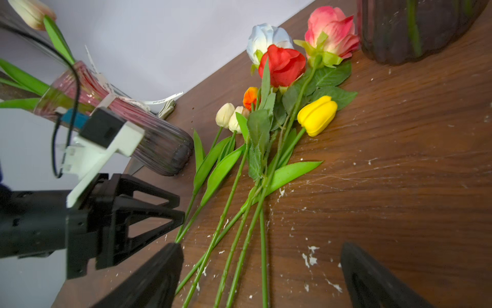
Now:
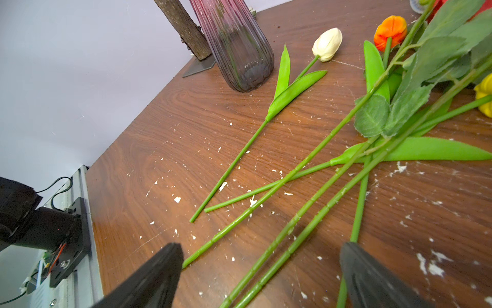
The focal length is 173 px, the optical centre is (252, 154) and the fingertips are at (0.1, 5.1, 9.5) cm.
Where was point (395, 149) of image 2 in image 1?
[272, 182]
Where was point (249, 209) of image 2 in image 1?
[195, 281]
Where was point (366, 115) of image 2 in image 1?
[250, 165]
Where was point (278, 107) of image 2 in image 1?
[201, 179]
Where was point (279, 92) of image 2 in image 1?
[198, 166]
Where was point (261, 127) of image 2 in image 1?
[191, 202]
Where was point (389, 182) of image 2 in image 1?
[278, 207]
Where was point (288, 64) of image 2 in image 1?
[200, 141]
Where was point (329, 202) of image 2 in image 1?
[243, 244]
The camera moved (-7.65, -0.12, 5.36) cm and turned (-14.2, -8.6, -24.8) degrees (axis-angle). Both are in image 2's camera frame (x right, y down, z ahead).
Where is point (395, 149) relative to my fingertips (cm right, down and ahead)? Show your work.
Match in image 1: (272, 182)
Lens distortion: small
With the camera's turn undone = (272, 182) rotated by (14.2, 8.6, 24.8) degrees = (293, 152)
Disparity in x = 293 − 395 = -102 px
Pixels from centre = 293 − 252 = 41 px
Depth = (focal length × move right − pixels from centre × move ahead) ÷ disparity = (173 × (-7.65) − 41 × 5.36) ÷ (-102) = (-1323.45 − 219.76) ÷ (-102) = -1543.21 ÷ (-102) = 15.1 cm
Right of the camera = (x − centre x) × depth ÷ focal length = (395 − 252) × 15.1 ÷ 173 = 12.5 cm
Down from the camera = (y − centre y) × depth ÷ focal length = (149 − 154) × 15.1 ÷ 173 = -0.4 cm
Offset = (right, down, depth) − fingertips = (12.5, -0.4, 15.1) − (0.1, 5.1, 9.5) = (12.4, -5.5, 5.6) cm
If I closed now, would that point be between the fingertips? no
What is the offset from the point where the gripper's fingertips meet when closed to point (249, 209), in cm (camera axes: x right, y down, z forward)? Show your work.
Match in image 1: (195, 281)
Lens distortion: small
With the camera's turn undone = (195, 281) rotated by (14.2, 8.6, 24.8) degrees = (195, 197)
Disparity in x = 195 − 249 = -54 px
Pixels from centre = 195 − 252 = -57 px
Depth = (focal length × move right − pixels from centre × move ahead) ÷ disparity = (173 × (-7.65) − (-57) × 5.36) ÷ (-54) = (-1323.45 − (-305.52)) ÷ (-54) = -1017.93 ÷ (-54) = 18.9 cm
Right of the camera ≈ -0.3 cm
Down from the camera ≈ 5.6 cm
Offset = (right, down, depth) − fingertips = (-0.3, 5.6, 18.9) − (0.1, 5.1, 9.5) = (-0.4, 0.5, 9.4) cm
If I closed now, would that point be between the fingertips? no
